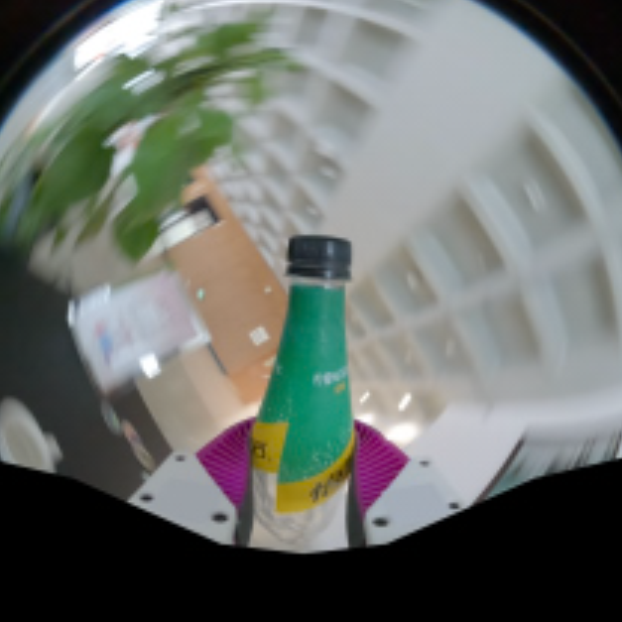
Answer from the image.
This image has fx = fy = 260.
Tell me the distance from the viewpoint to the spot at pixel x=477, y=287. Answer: Somewhere near 233.4cm.
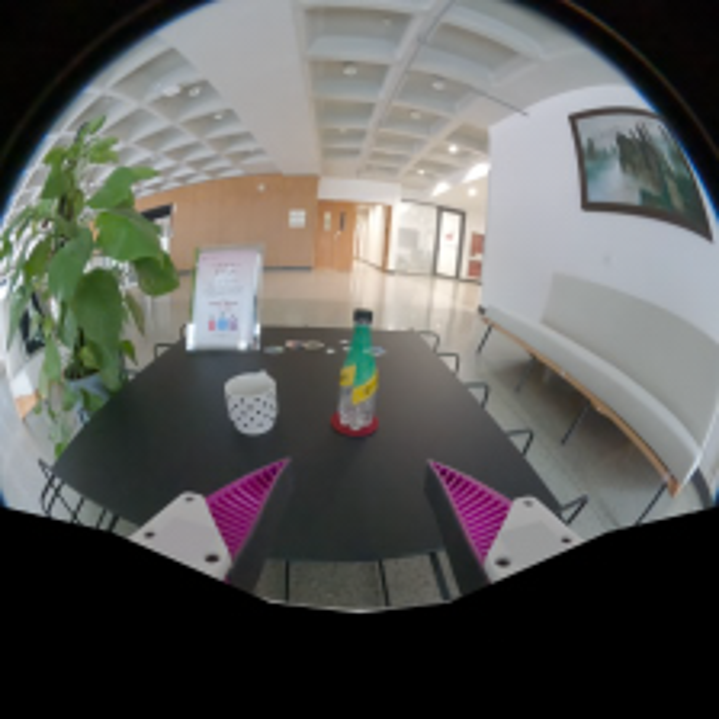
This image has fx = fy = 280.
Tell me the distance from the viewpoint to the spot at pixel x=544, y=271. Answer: Somewhere near 229.6cm.
